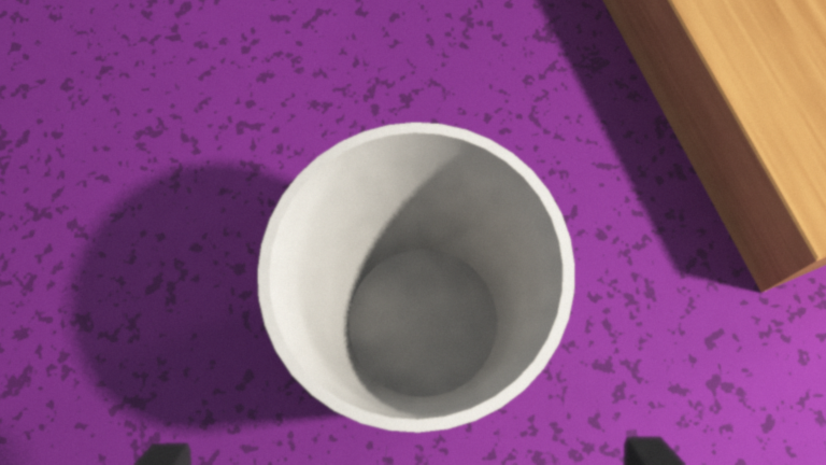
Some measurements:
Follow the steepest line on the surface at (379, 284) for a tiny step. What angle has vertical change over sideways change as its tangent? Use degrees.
0
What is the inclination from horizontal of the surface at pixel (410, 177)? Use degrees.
81
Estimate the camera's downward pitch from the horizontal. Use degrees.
74
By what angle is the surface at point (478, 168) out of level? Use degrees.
81
